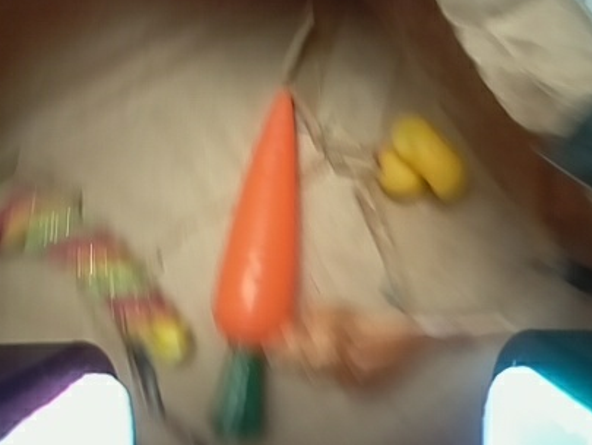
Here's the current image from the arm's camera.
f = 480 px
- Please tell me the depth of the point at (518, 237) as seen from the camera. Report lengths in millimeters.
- The point at (518, 237) sits about 185 mm away.
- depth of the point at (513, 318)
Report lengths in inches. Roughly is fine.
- About 7 in from the camera.
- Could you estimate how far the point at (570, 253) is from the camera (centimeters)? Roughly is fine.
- Maybe 17 cm.
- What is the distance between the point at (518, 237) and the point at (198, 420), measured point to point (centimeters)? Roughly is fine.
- Around 14 cm, point to point.
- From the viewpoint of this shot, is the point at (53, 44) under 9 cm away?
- No
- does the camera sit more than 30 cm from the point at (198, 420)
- No
